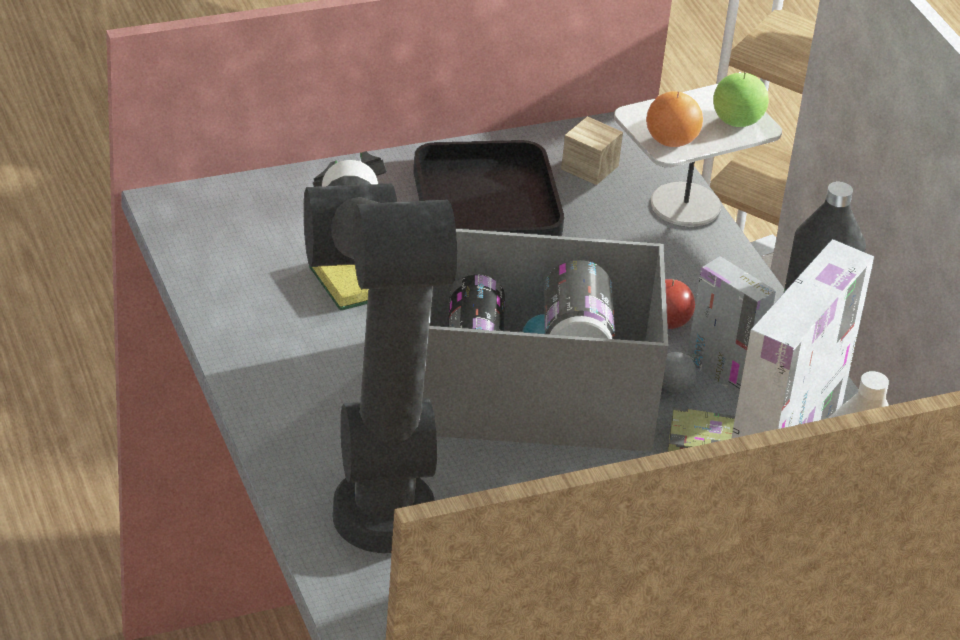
**Question:** how about the surface at 502,243, is it farther than 6 m from the camera
**Answer:** No

**Question:** Find the depth of the ball at pixel 678,372. I need it in m. Digits only.
**Answer:** 3.15

**Question:** Tell me how far into the scene the surface at 548,329 sits, measured from the camera. I need it in m. Digits only.
**Answer:** 3.04

**Question:** Find the depth of the block at pixel 591,150. I need it in m. Digits only.
**Answer:** 3.49

**Question:** Please report the distance between the lens and the jar at pixel 579,301. I need it in m. Digits only.
**Answer:** 3.05

**Question:** camera to the surface at 880,274 distance pls
I need it in m. Digits only.
**Answer:** 3.67

